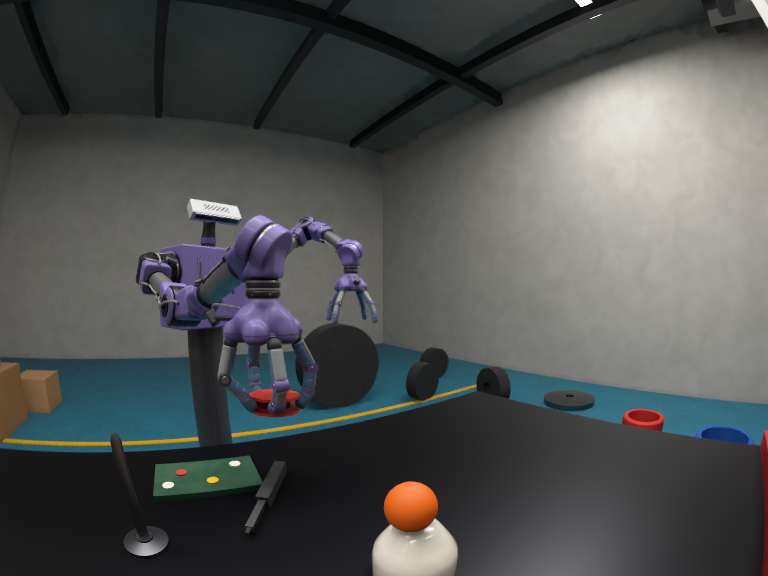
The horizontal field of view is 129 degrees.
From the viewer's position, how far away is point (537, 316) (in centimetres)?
467.7

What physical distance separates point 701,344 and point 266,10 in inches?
244.27

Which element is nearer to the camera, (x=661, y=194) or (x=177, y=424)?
(x=177, y=424)

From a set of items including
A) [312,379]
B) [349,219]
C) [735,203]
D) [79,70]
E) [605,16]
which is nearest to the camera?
[312,379]

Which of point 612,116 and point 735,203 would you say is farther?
point 612,116

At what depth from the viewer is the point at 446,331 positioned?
629.6 cm

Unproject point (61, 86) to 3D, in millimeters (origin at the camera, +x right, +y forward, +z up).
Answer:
(-5477, 3162, 3422)

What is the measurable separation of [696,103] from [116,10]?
23.611ft

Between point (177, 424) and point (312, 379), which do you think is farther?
point (177, 424)

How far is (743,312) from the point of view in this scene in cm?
221.9

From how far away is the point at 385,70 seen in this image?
4600 mm

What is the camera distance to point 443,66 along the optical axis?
4.150 m

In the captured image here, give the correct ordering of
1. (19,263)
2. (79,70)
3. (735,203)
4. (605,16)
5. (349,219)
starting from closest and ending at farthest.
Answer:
(735,203) → (605,16) → (79,70) → (19,263) → (349,219)

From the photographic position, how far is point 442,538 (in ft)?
1.010

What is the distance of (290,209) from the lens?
6.803 meters

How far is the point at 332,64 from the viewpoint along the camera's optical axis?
173.03 inches

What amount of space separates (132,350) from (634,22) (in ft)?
30.814

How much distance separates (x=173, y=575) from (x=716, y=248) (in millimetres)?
4652

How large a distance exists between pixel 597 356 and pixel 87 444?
560.3cm

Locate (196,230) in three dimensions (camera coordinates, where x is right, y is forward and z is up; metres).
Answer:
(-3.548, 5.723, 1.088)

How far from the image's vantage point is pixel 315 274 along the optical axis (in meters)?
7.127

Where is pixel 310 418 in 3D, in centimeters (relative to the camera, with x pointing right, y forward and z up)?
(-71.9, 311.9, -127.7)

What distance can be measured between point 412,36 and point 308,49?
1414 millimetres
